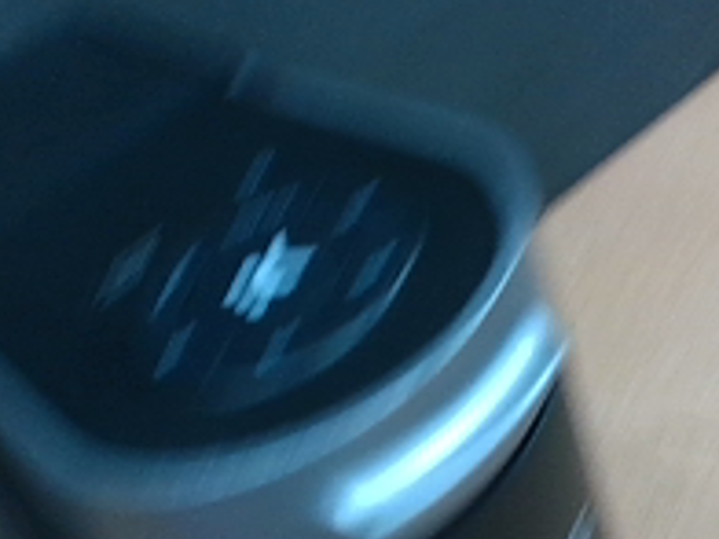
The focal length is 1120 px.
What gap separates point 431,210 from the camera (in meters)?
0.254

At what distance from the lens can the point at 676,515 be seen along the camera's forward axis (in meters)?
0.547

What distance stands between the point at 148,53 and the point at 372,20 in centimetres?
24.6

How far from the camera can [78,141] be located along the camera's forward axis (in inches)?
13.85

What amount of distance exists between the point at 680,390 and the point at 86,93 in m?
0.374

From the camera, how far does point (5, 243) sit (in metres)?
0.315

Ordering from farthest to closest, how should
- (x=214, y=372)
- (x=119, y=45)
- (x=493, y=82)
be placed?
(x=493, y=82) → (x=119, y=45) → (x=214, y=372)

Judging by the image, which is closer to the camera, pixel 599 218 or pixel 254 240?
pixel 254 240

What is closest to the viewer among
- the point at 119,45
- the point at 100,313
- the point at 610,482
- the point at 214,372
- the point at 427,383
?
the point at 427,383

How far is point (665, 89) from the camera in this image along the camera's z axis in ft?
2.617

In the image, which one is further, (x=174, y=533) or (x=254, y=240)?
(x=254, y=240)

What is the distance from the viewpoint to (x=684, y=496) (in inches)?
21.85

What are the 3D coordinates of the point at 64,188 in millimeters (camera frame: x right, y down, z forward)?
(-85, -23, 330)

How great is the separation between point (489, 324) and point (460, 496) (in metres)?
0.036

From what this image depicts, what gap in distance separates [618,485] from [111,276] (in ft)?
1.211

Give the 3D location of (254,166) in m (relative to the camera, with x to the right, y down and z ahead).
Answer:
(-0.028, -0.027, 0.299)

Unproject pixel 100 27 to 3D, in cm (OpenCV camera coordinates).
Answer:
(-9.5, -8.9, 42.5)

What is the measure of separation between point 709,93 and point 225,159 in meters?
0.601

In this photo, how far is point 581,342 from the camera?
2.187 feet

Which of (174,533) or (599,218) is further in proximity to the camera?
(599,218)

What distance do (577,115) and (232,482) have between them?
0.583 meters

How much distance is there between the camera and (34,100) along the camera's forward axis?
1.280 feet

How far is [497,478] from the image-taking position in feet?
0.756
